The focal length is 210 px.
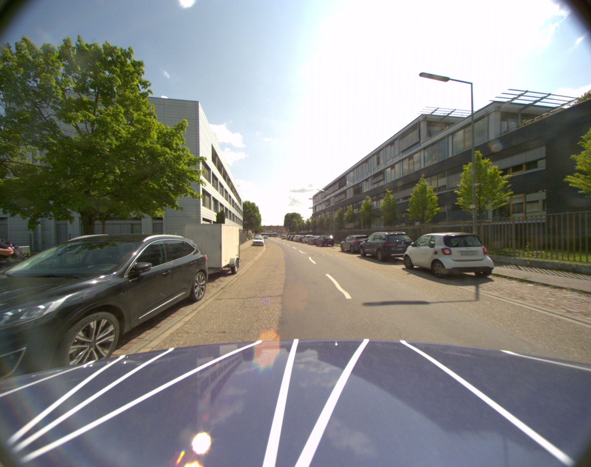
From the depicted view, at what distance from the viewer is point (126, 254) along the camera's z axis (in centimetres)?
336

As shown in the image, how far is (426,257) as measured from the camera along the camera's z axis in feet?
24.9

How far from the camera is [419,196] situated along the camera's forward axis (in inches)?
652

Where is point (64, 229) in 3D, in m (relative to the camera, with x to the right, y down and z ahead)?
(-21.77, -0.56, 19.48)

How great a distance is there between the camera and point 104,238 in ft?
48.9

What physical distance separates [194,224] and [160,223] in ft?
10.5

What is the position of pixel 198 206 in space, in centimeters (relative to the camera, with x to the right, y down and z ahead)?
(-1005, -302, 2121)

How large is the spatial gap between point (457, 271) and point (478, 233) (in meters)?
5.06

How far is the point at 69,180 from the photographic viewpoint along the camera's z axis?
6.87 m

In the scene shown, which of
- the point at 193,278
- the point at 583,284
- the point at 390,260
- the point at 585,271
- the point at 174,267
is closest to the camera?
the point at 174,267

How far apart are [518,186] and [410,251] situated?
1554cm

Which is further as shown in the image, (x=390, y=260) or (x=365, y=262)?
(x=365, y=262)

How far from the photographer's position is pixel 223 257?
7.57 metres

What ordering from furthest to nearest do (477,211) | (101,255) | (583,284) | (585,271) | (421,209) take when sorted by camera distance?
(421,209) → (477,211) → (585,271) → (583,284) → (101,255)

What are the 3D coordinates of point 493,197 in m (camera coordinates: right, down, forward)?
(10.33, -1.99, 10.88)

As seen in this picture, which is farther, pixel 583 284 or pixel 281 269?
pixel 281 269

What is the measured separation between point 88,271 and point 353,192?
46.7m

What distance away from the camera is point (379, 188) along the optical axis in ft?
116

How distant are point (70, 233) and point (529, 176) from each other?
39.1 m

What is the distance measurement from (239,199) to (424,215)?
2258 inches

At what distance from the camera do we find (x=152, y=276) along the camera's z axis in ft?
12.0

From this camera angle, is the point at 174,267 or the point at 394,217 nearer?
the point at 174,267

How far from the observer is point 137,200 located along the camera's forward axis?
28.1 feet
